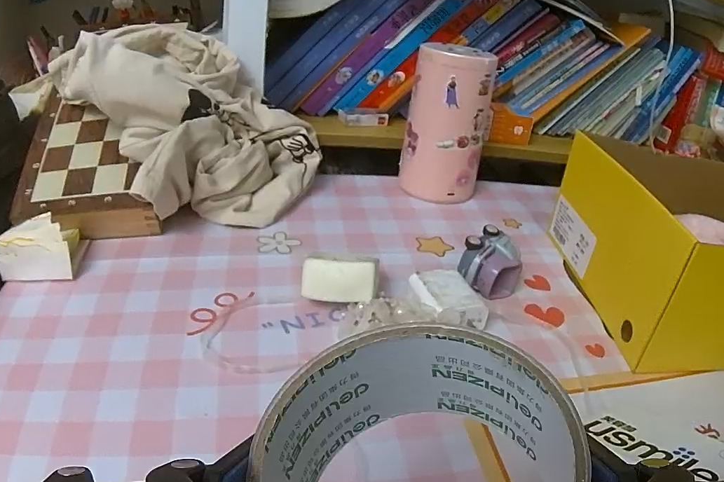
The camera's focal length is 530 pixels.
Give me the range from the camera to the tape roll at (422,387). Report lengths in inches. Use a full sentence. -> The tape roll at (422,387) appears at a camera distance of 6.1 in.
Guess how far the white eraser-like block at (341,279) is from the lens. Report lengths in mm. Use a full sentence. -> The white eraser-like block at (341,279) is at a depth of 368 mm.
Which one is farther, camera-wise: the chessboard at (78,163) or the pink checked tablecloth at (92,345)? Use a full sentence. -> Comparing the pink checked tablecloth at (92,345) and the chessboard at (78,163), the more distant object is the chessboard.
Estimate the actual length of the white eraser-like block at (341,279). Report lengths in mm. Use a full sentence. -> Lengthwise, the white eraser-like block at (341,279) comes in at around 56 mm.
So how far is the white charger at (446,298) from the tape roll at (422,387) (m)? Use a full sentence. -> The real-world distance between the white charger at (446,298) and the tape roll at (422,387) is approximately 0.225 m.
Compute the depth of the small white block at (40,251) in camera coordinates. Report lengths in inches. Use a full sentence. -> The camera sees the small white block at (40,251) at a depth of 13.6 in.
